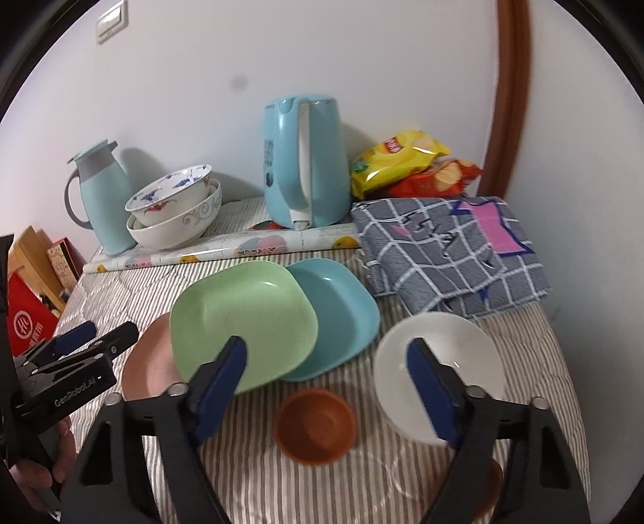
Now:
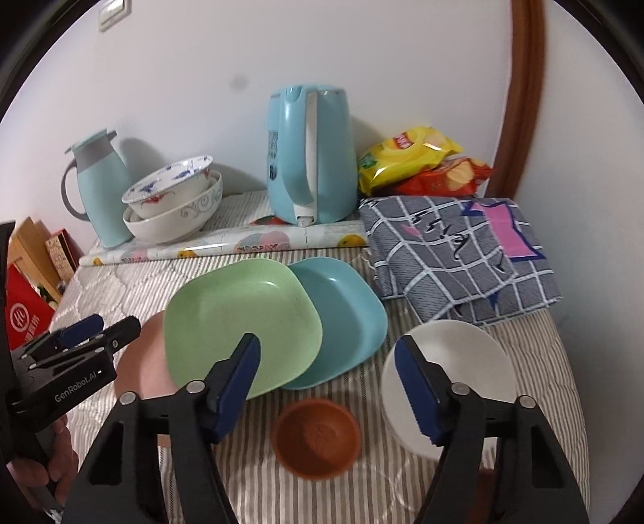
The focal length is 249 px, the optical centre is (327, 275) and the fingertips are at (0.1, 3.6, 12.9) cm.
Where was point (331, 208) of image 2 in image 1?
[325, 212]
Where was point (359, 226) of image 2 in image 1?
[352, 229]
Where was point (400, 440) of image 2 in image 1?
[395, 428]
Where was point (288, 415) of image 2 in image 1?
[288, 405]
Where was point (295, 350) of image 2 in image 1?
[292, 344]
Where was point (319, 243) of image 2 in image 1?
[314, 245]
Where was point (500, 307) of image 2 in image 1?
[490, 301]
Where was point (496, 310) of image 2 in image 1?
[486, 304]
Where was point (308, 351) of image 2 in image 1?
[305, 344]
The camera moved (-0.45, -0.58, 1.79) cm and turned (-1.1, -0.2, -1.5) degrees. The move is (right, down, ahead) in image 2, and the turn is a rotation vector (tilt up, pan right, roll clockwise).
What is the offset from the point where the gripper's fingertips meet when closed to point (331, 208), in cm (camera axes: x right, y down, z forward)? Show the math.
Match in image 1: (325, 212)
Lens distortion: small
With the camera's turn undone = (325, 212) rotated by (1.1, 0.2, 1.5) degrees = (328, 207)
Parallax in x = 328 - 331 = -3 px, too small to triangulate
Depth by eye ≈ 34.9 cm
Right of the camera ≈ 0.6 cm
Down from the camera ≈ -9.6 cm
Offset = (right, down, depth) - fingertips = (0.6, -9.6, 34.9) - (0.1, 3.6, 12.9) = (0.5, -13.2, 22.0) cm
Between the fingers? no
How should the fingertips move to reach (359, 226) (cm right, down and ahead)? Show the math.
Match in image 1: (352, 229)
Lens distortion: small
With the camera's turn undone = (352, 229) rotated by (1.1, 0.2, 1.5) degrees = (354, 225)
Parallax in x = 354 - 359 = -5 px, too small to triangulate
Depth by eye ≈ 32.7 cm
Right of the camera = (x - centre x) × depth / focal length = (359 - 327) × 32.7 / 249 = 4.2 cm
Down from the camera = (y - centre y) × depth / focal length = (226 - 275) × 32.7 / 249 = -6.4 cm
Offset = (right, down, depth) - fingertips = (4.2, -6.4, 32.7) - (0.1, 3.6, 12.9) = (4.1, -10.0, 19.8) cm
Between the fingers? no
